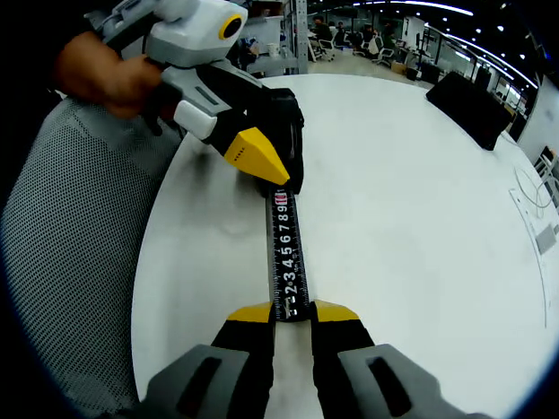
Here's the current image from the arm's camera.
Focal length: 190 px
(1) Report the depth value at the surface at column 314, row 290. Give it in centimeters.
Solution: 12.9 centimeters
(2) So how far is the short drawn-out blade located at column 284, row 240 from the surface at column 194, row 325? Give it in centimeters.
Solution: 10.1 centimeters
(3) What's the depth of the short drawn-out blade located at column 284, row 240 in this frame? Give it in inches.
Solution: 5.6 inches
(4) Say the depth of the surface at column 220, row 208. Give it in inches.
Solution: 7.1 inches
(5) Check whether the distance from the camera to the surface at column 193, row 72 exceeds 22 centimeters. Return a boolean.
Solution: false
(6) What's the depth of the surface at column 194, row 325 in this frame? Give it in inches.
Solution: 4.7 inches
